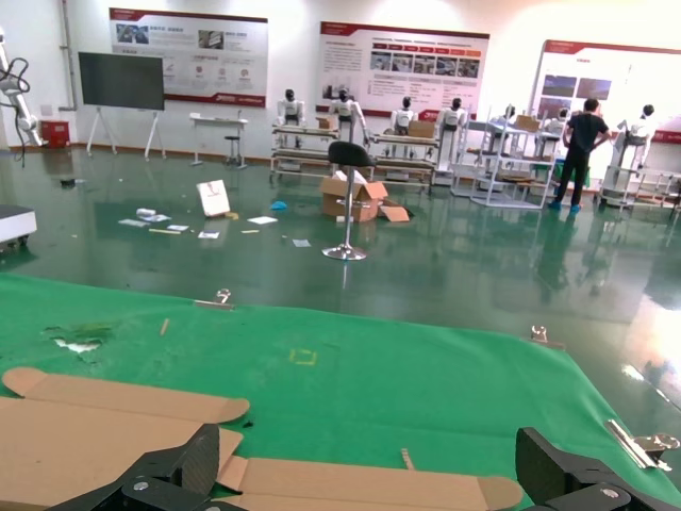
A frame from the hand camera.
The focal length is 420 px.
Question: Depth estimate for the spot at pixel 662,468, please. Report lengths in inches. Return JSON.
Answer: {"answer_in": 18.3}

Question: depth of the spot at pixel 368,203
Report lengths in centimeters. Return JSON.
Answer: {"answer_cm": 368.2}

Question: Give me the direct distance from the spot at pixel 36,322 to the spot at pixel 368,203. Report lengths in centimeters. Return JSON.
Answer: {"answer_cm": 315.9}

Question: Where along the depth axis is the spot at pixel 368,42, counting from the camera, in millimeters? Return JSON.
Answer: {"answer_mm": 3960}

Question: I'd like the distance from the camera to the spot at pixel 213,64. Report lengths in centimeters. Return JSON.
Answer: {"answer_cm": 418.6}

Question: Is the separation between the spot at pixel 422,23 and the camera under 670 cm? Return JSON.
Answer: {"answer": true}

